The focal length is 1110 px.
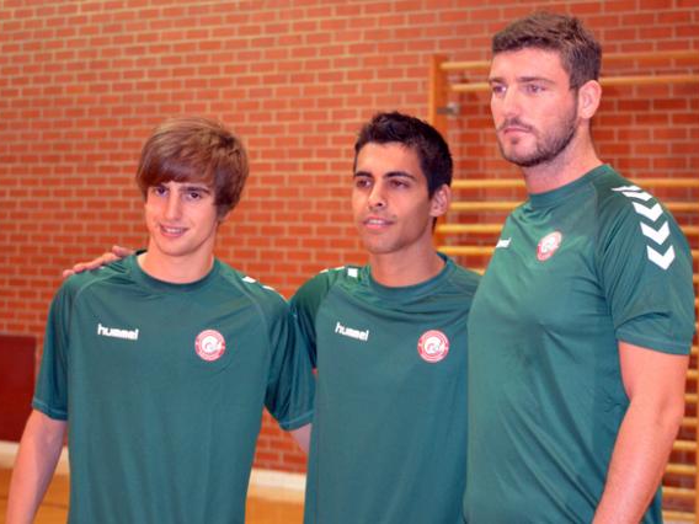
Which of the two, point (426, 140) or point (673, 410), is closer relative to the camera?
point (673, 410)

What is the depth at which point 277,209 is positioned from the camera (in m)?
7.52

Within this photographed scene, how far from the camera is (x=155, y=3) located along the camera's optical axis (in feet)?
26.2

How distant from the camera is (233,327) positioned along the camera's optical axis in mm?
2748

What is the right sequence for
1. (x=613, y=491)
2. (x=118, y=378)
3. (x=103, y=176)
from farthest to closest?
(x=103, y=176) > (x=118, y=378) > (x=613, y=491)

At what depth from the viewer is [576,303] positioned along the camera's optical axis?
2100 mm

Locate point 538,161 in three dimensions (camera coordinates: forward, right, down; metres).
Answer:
(2.25, 0.38, -0.20)

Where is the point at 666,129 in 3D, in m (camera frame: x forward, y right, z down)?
(6.23, 1.79, -0.75)

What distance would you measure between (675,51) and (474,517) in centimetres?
452

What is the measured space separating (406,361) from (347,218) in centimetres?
453

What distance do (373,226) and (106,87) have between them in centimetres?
579

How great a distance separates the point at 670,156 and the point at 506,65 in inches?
167

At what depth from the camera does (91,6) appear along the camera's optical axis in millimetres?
8264

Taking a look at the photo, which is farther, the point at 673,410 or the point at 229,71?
the point at 229,71

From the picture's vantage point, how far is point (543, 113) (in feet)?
7.26

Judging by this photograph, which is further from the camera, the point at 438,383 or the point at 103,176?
the point at 103,176

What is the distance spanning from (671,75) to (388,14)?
190 centimetres

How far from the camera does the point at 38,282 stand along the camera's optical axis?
8.48m

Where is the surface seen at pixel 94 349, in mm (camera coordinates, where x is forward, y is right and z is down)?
(2709, -621, 214)

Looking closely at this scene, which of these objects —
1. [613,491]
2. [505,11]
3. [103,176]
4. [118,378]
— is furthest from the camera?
[103,176]

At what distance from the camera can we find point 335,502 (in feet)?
8.89

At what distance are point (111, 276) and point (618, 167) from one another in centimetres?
416

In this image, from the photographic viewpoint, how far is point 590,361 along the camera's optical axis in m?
2.10
